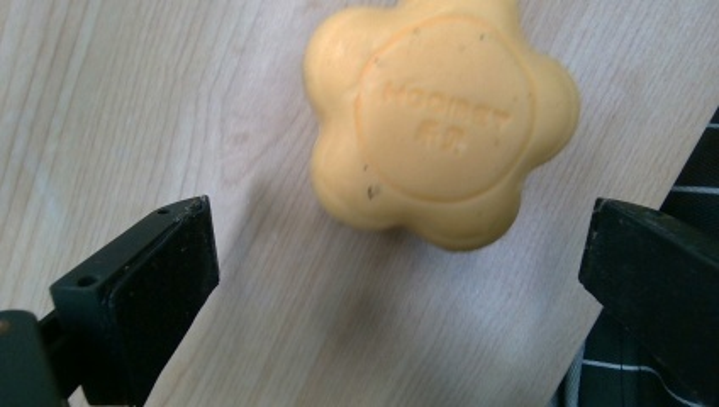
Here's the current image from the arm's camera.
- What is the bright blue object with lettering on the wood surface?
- The object with lettering isn't bright blue; it is a yellow-orange colour.
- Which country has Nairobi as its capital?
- Kenya
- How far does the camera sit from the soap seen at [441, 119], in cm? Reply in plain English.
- Seen from the camera, the soap seen at [441, 119] lies at a depth of 7.4 centimeters.
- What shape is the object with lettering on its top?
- A flower with rounded petals
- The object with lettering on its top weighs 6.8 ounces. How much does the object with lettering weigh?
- The object with lettering weighs 6.8 ounces.
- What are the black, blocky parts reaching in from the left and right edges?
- The gripper's jaws
